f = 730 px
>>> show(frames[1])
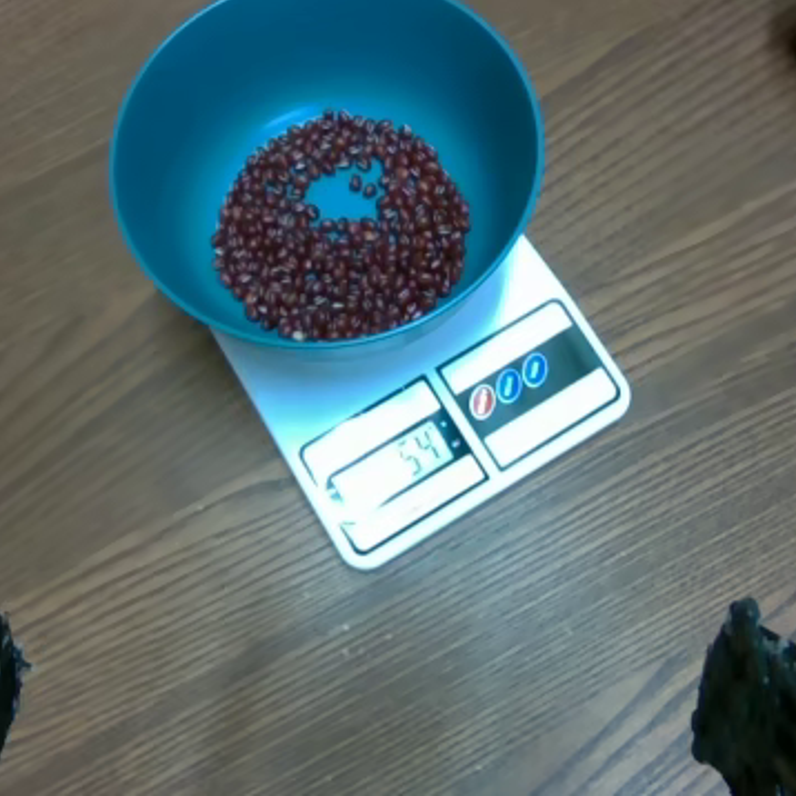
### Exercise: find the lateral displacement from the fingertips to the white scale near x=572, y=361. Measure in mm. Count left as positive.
-94

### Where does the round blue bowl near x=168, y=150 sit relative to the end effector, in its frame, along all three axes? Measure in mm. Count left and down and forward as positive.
(+86, -32, +252)

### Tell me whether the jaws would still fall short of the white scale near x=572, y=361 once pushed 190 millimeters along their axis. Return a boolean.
True

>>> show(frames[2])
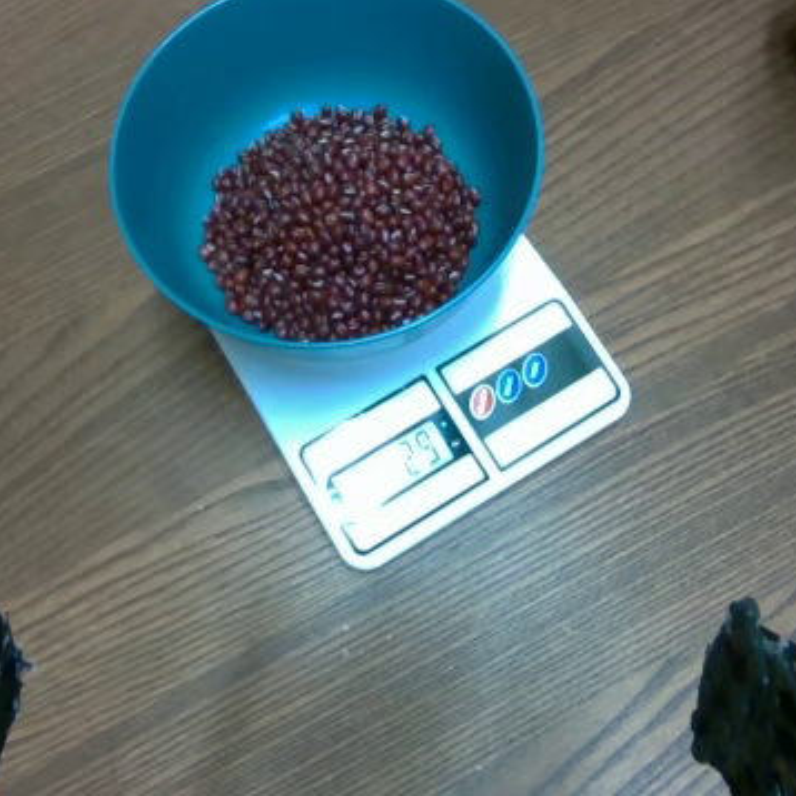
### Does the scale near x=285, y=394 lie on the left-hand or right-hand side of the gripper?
left

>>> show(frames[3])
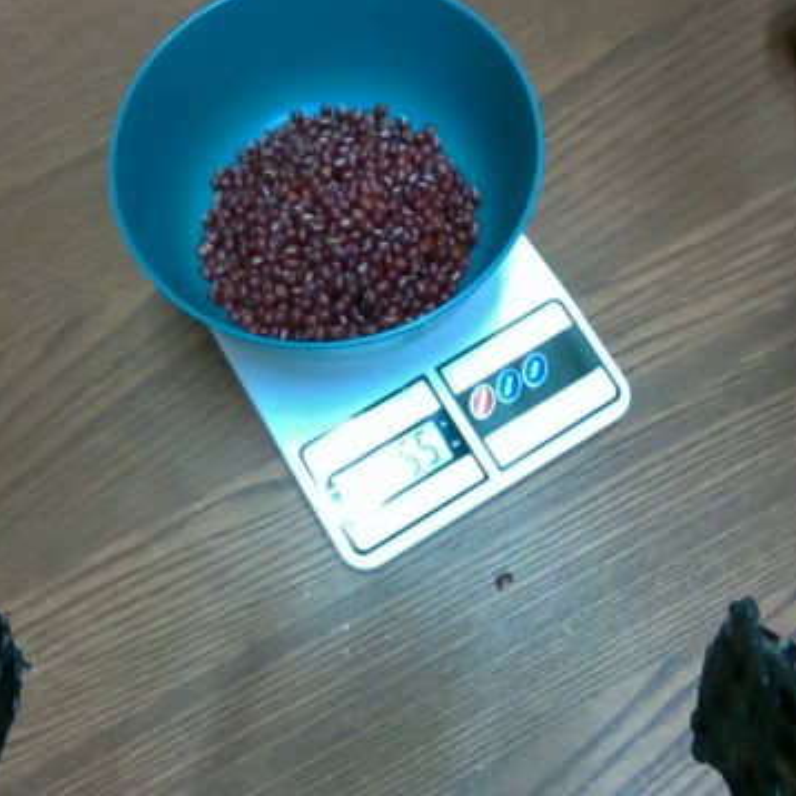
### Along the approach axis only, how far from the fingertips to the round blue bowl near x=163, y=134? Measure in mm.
251

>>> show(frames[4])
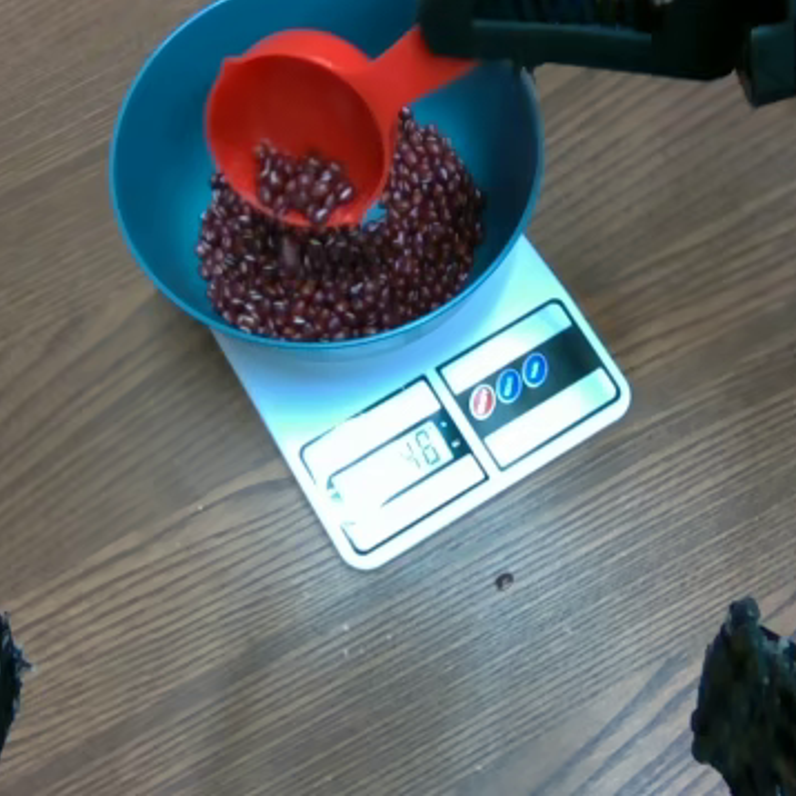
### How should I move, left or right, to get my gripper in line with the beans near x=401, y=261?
right

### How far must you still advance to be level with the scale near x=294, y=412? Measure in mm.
222

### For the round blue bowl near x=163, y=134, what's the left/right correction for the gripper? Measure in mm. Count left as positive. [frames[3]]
+87

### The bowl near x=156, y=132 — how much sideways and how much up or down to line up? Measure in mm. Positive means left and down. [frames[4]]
(+89, -39)

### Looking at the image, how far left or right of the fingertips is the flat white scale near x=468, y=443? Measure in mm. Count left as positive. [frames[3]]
-45

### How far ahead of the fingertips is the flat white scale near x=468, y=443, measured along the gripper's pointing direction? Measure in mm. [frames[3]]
213

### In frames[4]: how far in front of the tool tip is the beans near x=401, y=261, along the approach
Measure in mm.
239

